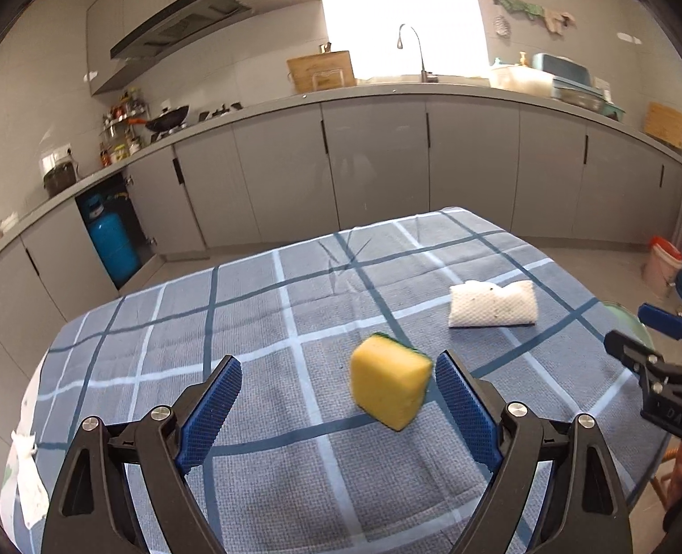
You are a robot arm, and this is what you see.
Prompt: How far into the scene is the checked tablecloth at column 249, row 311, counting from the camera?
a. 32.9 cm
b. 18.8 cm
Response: a. 32.9 cm

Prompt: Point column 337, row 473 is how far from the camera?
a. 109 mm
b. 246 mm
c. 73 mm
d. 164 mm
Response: d. 164 mm

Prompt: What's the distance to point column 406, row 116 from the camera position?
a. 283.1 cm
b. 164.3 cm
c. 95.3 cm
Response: c. 95.3 cm

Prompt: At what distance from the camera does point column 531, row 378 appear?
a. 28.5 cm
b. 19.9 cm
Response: b. 19.9 cm

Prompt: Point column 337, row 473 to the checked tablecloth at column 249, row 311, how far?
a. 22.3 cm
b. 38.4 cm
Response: a. 22.3 cm

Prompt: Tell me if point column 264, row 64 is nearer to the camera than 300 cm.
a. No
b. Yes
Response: b. Yes

